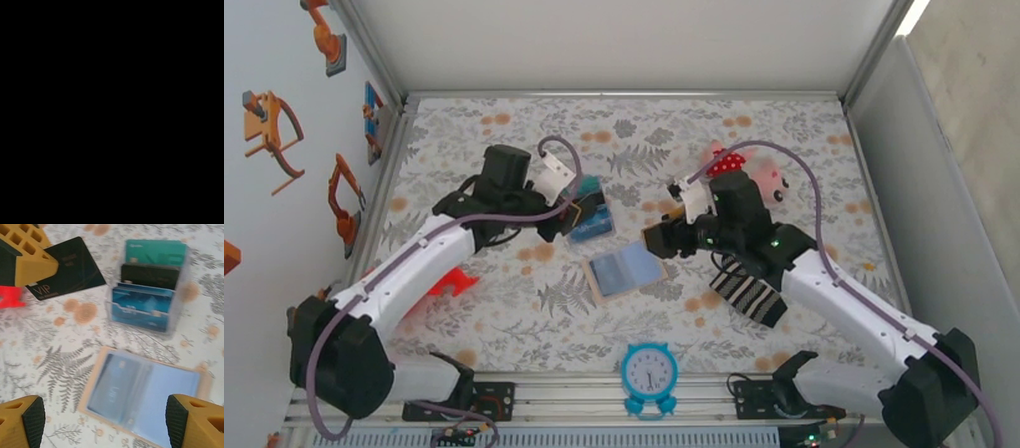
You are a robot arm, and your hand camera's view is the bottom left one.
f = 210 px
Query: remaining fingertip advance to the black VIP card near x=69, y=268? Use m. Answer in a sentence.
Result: In the pointing direction, the distance still to close between the jaws and the black VIP card near x=69, y=268 is 0.13 meters.
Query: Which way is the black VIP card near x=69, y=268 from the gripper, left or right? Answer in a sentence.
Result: Compared with the jaws, the black VIP card near x=69, y=268 is off to the left.
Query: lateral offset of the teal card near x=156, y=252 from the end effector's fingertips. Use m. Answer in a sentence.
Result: The lateral move that lines the hand up with the teal card near x=156, y=252 is 0.08 meters right.
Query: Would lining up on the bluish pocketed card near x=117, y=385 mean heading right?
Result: Yes
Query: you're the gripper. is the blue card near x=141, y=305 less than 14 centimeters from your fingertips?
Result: No
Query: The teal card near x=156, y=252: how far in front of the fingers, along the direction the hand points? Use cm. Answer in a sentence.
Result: Along where the gripper points, the separation between its tips and the teal card near x=156, y=252 is 26 centimeters.
